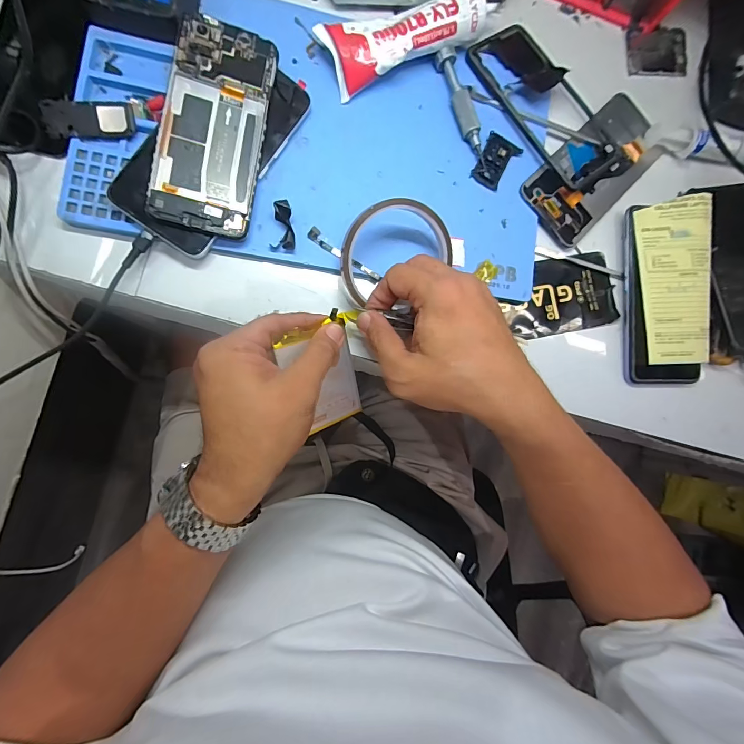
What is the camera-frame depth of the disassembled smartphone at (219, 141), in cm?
28.1
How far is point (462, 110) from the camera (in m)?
0.316
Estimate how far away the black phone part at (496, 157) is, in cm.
33.0
